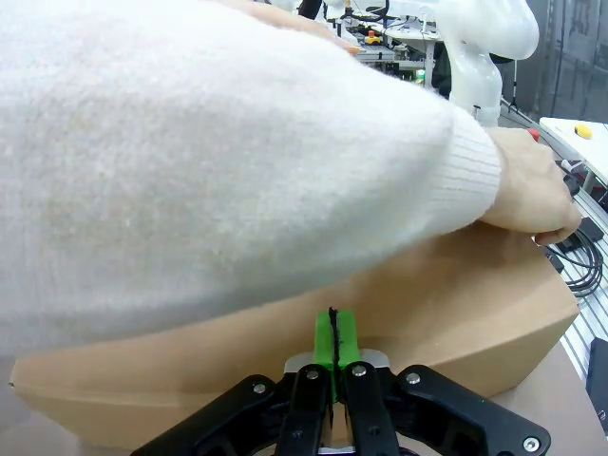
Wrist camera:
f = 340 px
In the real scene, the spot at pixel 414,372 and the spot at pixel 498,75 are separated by 694mm, point to point.
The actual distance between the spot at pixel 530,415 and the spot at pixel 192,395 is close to 251mm.
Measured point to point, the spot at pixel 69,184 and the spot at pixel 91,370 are 142mm apart.
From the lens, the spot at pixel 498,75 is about 567mm away.
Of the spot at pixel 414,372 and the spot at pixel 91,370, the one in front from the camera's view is the spot at pixel 414,372.
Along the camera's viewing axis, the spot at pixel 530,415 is 203mm out.
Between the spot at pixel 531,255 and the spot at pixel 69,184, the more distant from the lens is the spot at pixel 531,255.
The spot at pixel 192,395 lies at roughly 147mm from the camera.
